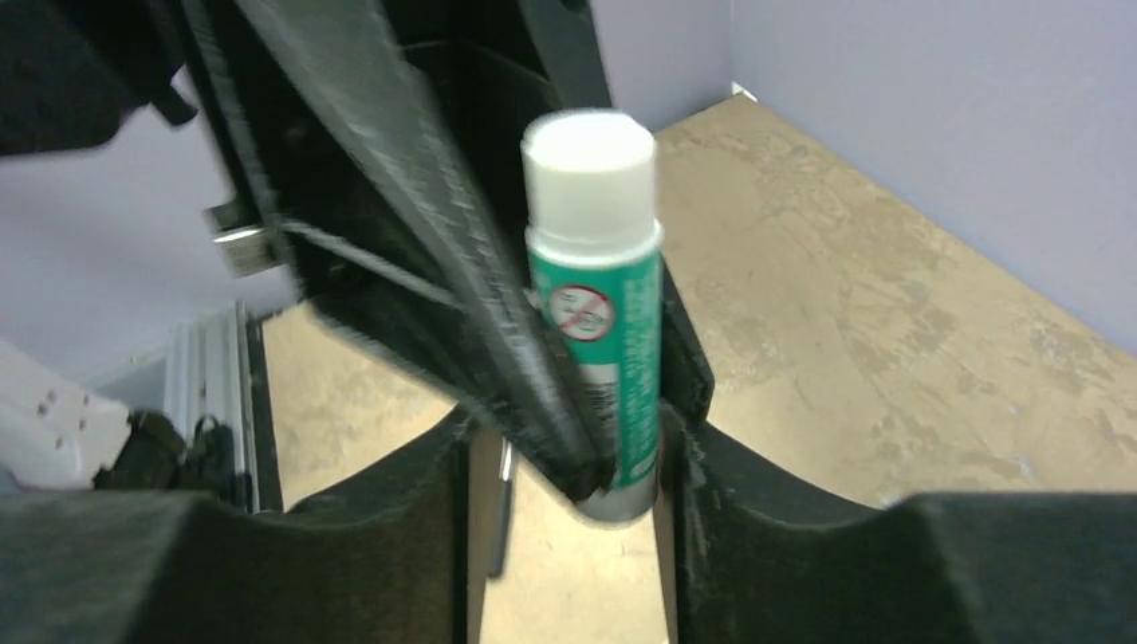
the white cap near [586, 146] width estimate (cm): 2
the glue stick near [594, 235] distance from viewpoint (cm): 8
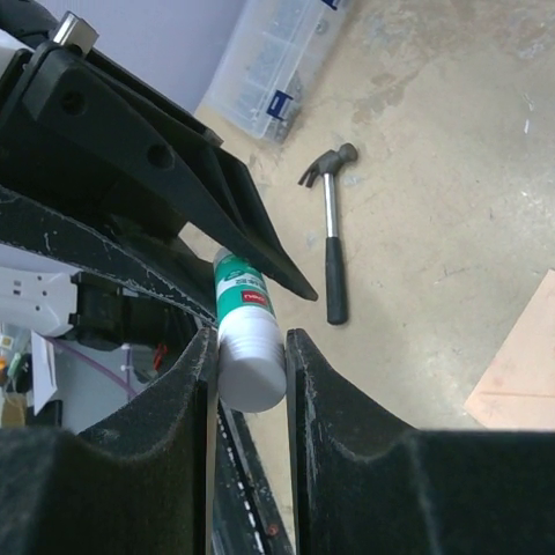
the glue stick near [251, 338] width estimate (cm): 2
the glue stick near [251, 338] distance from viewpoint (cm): 14
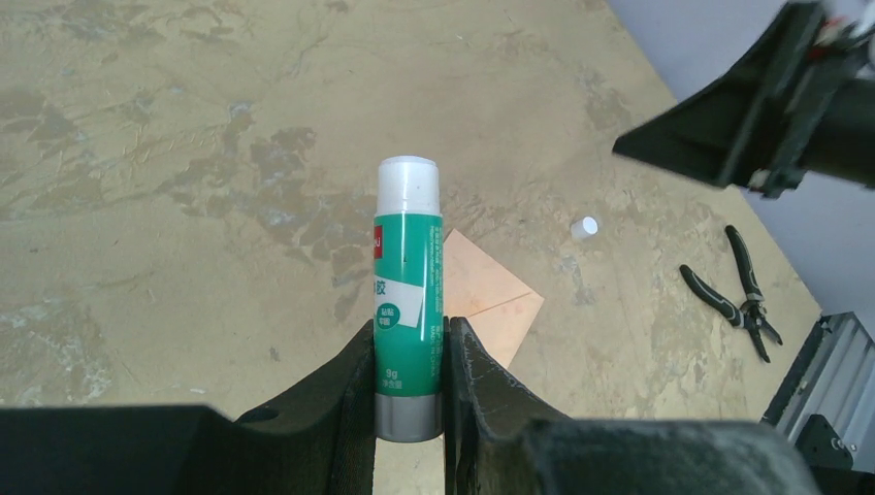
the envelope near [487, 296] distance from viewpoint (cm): 41
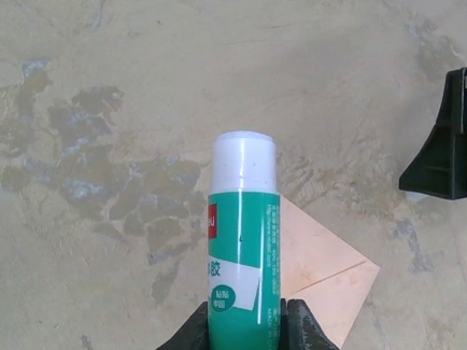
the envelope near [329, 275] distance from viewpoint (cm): 40
